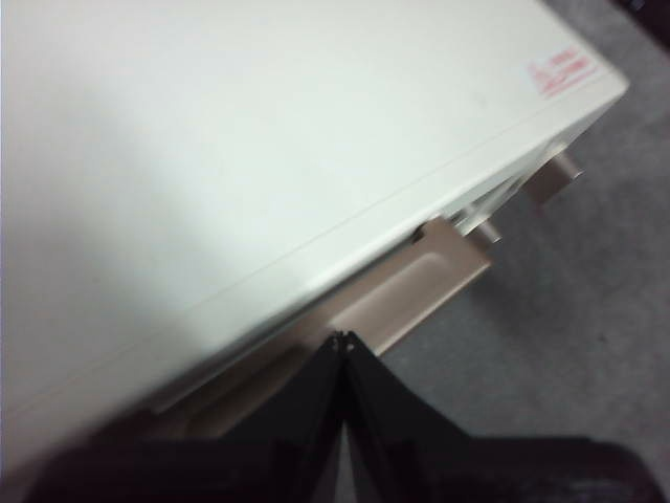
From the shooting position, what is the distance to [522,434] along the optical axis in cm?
36.3

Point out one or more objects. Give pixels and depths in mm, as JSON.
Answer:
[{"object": "handle", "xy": [418, 283], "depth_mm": 161}]

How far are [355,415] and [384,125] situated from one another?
11.5cm

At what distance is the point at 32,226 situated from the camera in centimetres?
12.7

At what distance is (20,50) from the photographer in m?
0.151

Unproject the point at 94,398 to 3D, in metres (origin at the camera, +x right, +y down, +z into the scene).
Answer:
(-0.058, 0.034, 0.112)

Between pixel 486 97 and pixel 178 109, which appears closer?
pixel 178 109

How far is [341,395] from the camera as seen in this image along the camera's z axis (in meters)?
0.112

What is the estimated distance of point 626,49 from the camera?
71.1 cm

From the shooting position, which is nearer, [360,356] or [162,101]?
[360,356]

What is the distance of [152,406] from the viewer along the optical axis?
122 millimetres

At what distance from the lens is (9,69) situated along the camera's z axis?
0.146 meters

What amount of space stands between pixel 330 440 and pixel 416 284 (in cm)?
7.4

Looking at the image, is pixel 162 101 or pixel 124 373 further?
pixel 162 101

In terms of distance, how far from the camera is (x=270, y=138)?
0.529 ft

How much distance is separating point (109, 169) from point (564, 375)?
0.385 m

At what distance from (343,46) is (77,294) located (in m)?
0.137

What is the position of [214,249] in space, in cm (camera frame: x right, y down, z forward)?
(-3.7, -0.1, 13.7)
